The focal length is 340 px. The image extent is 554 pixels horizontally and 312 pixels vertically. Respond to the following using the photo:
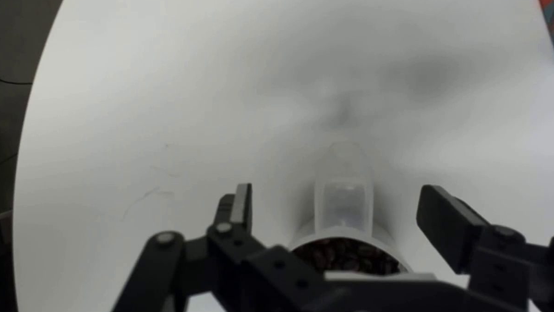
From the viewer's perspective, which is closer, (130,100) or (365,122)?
(365,122)

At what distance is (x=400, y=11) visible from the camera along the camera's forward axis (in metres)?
0.23

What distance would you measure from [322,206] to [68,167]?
22.8 cm

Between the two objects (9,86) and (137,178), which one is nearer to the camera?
(137,178)

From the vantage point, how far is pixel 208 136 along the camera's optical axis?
269 mm

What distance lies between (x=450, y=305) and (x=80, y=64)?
305 mm

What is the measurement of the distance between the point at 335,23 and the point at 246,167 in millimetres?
124

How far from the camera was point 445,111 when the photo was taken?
0.770 ft

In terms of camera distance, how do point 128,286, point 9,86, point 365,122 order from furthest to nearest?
point 9,86 > point 365,122 > point 128,286

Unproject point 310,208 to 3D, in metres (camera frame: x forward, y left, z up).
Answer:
(0.261, -0.026, -0.040)

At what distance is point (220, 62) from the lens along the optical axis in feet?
0.85

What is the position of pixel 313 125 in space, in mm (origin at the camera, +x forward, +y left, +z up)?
(253, -27, 22)

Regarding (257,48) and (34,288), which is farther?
(34,288)

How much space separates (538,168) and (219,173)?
224mm

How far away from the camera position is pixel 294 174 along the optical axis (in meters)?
0.26

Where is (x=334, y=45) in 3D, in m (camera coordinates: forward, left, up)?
(0.243, -0.041, 0.078)

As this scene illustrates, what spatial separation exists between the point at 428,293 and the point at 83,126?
0.963ft

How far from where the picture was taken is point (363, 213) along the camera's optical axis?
0.751 feet

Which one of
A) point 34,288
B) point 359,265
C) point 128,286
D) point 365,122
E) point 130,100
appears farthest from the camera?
point 34,288

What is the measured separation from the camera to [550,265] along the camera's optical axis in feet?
0.37

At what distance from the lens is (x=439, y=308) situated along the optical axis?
8.7 cm

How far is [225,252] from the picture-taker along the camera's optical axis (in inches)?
4.15

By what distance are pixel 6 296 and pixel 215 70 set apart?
0.45 meters
